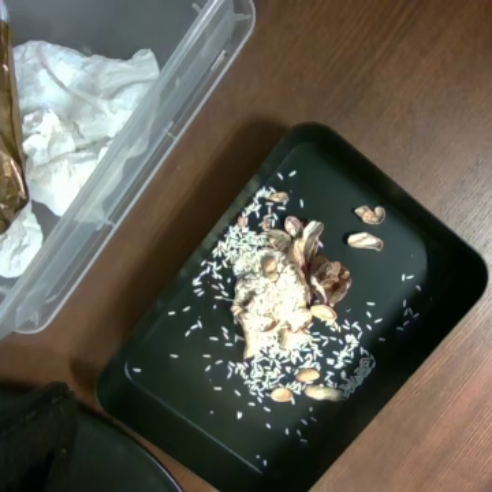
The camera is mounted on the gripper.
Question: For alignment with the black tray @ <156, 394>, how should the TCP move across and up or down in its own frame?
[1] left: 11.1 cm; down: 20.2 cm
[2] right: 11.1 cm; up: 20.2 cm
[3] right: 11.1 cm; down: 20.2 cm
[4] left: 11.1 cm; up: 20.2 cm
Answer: [1] left: 11.1 cm; down: 20.2 cm

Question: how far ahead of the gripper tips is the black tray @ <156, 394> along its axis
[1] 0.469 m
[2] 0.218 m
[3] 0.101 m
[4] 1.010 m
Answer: [2] 0.218 m

